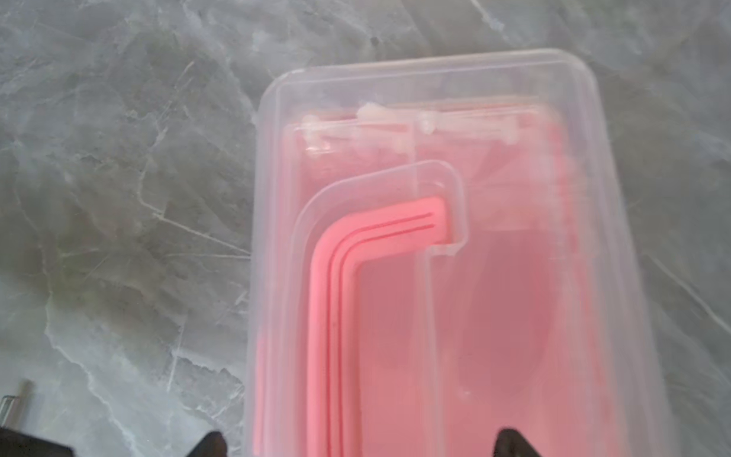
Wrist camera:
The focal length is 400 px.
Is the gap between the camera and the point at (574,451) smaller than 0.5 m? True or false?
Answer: True.
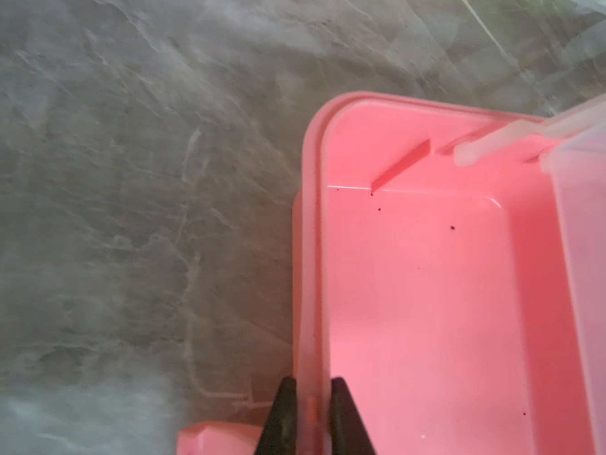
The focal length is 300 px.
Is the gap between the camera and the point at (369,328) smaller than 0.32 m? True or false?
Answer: True.
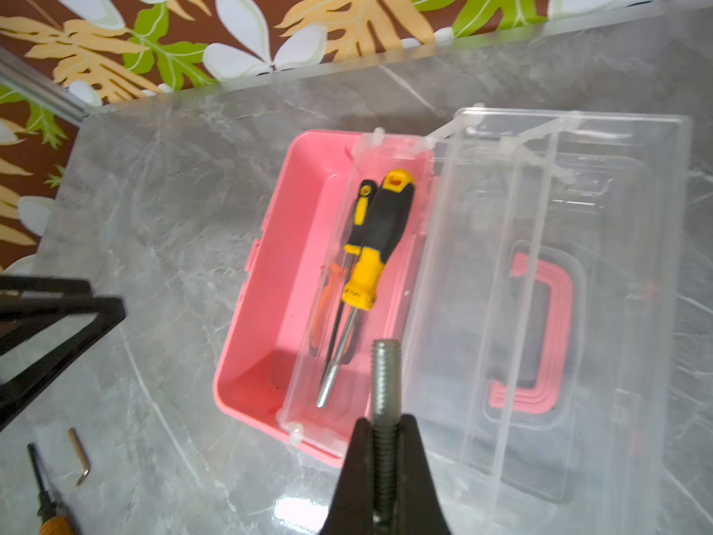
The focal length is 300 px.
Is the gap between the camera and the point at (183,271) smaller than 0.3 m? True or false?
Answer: False.
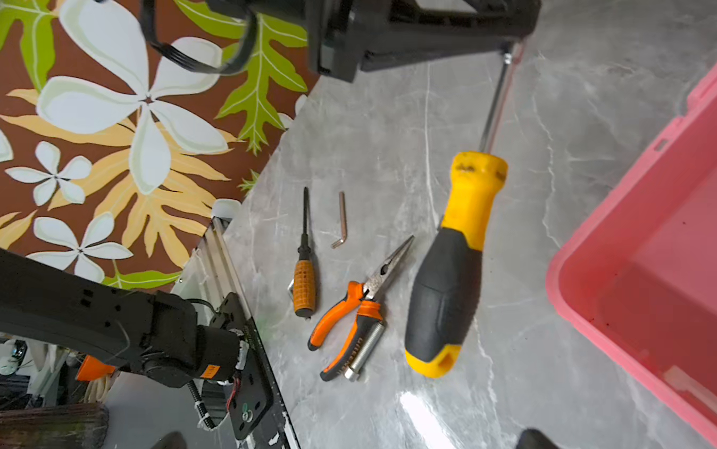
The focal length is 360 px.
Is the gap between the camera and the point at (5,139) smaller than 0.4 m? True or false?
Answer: False.
